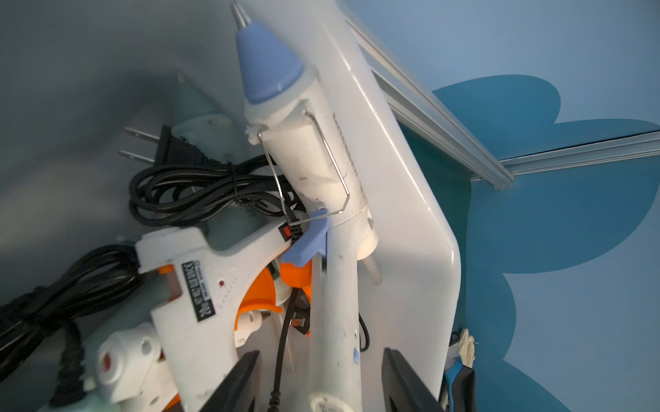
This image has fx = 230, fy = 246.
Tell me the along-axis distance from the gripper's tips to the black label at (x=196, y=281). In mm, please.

34 mm.

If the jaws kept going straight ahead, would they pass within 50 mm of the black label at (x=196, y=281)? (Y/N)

N.

